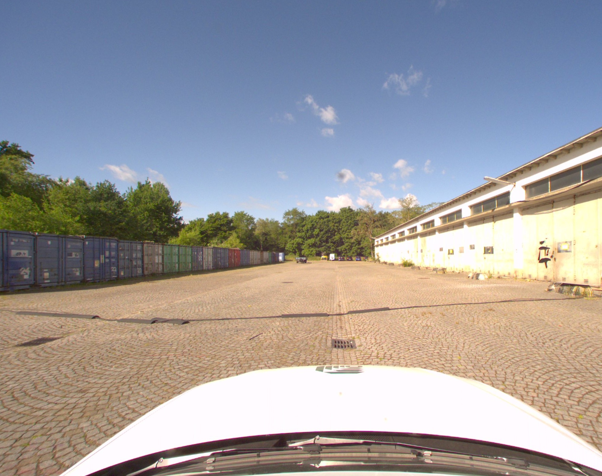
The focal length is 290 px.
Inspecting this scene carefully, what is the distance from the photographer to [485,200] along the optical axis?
1750 cm

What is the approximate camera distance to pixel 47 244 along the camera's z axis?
15248 mm

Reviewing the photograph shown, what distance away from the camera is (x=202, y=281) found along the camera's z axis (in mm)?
17879

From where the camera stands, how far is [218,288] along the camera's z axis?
14.9 m

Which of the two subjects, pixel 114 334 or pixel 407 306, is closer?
pixel 114 334

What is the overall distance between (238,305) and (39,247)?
11.7 m

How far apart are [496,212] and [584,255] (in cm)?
631

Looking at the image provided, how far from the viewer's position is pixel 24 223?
72.0 feet

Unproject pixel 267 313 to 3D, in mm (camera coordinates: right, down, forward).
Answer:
(-837, 1973, 7552)

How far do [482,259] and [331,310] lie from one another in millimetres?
14790

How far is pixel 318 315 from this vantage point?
7.35 meters

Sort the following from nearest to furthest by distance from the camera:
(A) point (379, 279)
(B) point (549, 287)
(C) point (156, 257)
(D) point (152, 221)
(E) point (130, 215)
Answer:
(B) point (549, 287) → (A) point (379, 279) → (C) point (156, 257) → (E) point (130, 215) → (D) point (152, 221)

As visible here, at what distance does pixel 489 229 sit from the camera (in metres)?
17.0

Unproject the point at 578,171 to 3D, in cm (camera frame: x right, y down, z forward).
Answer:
(1123, -266, 1049)

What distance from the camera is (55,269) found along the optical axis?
612 inches

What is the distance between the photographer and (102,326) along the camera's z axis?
6.97m

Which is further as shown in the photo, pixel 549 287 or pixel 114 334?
pixel 549 287

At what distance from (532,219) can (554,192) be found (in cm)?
231

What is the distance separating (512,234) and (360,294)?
10334mm

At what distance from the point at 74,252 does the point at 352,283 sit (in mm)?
14845

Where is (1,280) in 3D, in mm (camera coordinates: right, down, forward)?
(-12046, 1794, 13196)

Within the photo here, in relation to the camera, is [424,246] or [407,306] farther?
[424,246]

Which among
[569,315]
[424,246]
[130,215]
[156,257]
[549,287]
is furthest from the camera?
[130,215]
